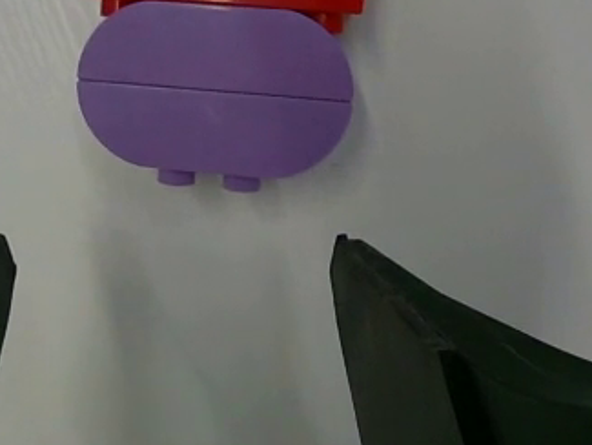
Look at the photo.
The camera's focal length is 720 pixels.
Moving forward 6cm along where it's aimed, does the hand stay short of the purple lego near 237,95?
no
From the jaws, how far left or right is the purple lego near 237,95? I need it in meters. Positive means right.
0.015
